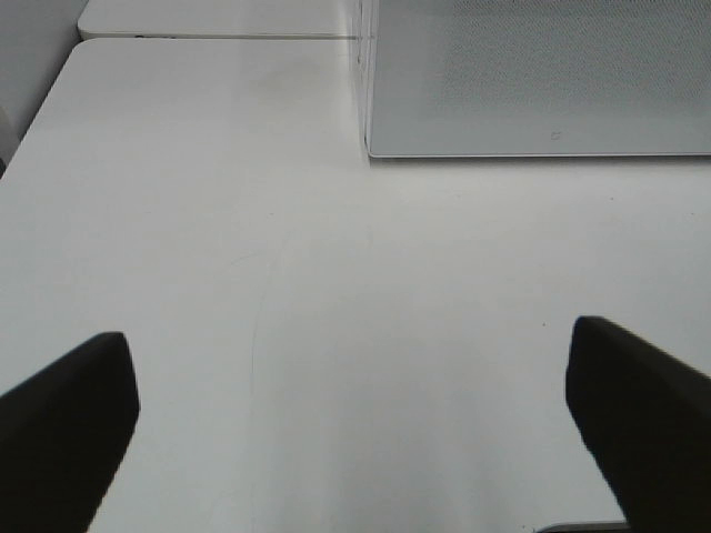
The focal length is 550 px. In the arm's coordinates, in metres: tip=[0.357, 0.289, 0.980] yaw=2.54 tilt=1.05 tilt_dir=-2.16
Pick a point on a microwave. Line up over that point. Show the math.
Microwave: pixel (462, 78)
Going straight down, the gripper lands: below the image
Offset right in the image ≈ 0.095 m
Offset up in the image ≈ 0.358 m
Image right, in the arm's axes = (cos(yaw), sin(yaw)) = (cos(2.54), sin(2.54)) = (-0.824, 0.566)
Image up, in the arm's axes = (-sin(yaw), cos(yaw)) = (-0.566, -0.824)
Move = offset right × image right + offset up × image up = 0.095 × (-0.824, 0.566) + 0.358 × (-0.566, -0.824) = (-0.281, -0.241) m
Target = tip + move = (0.357, 0.289) + (-0.281, -0.241) = (0.076, 0.048) m
Length of the move = √((-0.281)² + (-0.241)²) = 0.370 m
Lined up already (within 0.02 m)? 0.370 ≥ 0.02, so no
